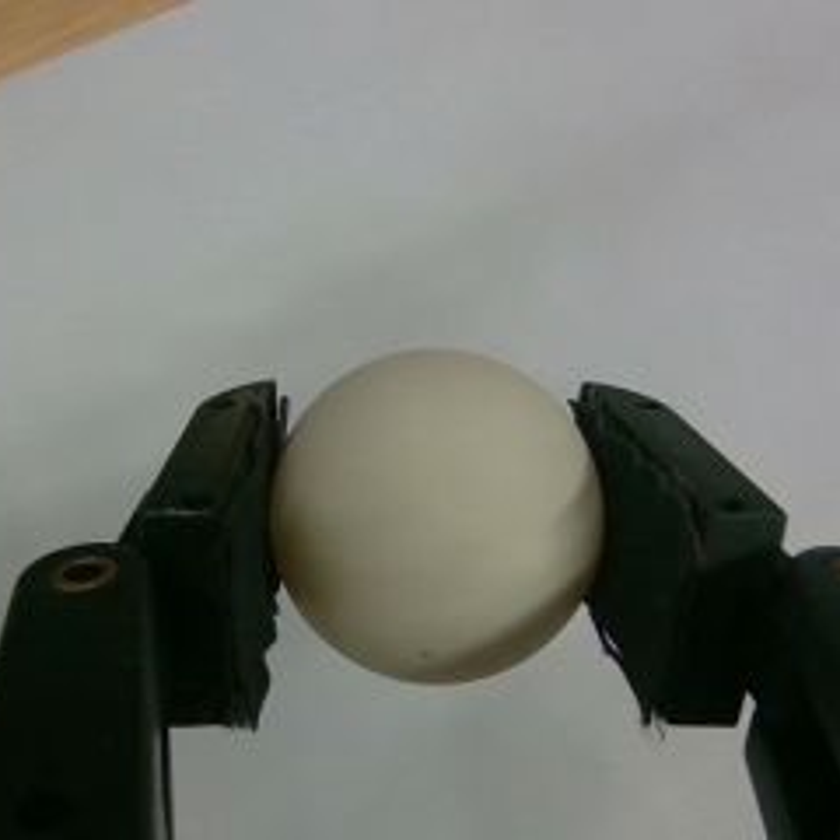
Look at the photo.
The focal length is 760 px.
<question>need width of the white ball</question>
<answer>1.5 inches</answer>
